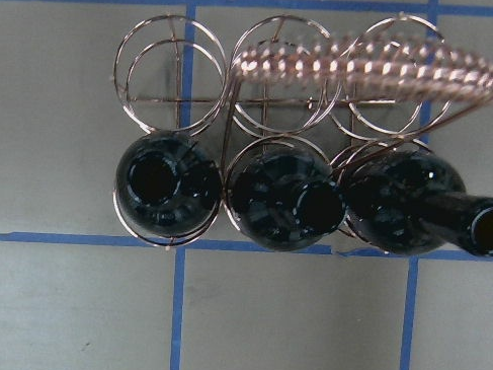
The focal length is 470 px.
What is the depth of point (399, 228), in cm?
30.6
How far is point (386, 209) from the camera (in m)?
0.31
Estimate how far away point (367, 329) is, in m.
0.48
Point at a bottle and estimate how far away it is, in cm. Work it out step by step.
Position in the image: (410, 205)
Opposite edges: (428, 251), (429, 152)
Size in pixels = sqrt((429 - 428)**2 + (251 - 152)**2) = 99 px
Actual size ~ 6.6 cm
Distance from the camera = focal length * actual size / size in pixels = 470 * 6.6 / 99 = 31.3 cm
